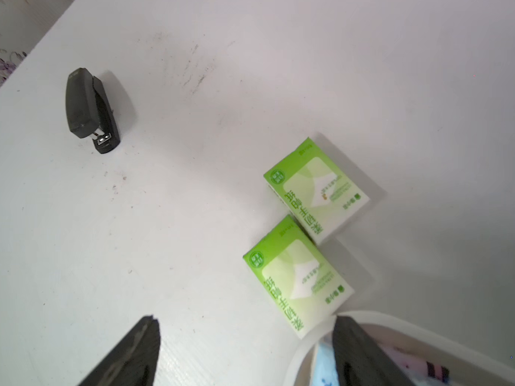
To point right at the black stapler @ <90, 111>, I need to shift 165 millimetres left and 36 millimetres up.
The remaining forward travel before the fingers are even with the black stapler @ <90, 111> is 215 millimetres.
